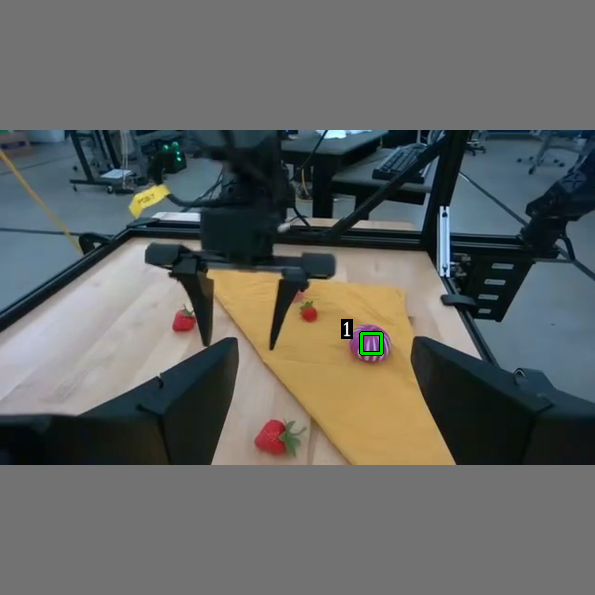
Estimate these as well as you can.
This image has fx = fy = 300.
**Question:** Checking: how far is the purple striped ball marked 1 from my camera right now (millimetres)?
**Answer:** 392 mm

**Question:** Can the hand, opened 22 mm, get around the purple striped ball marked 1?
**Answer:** No

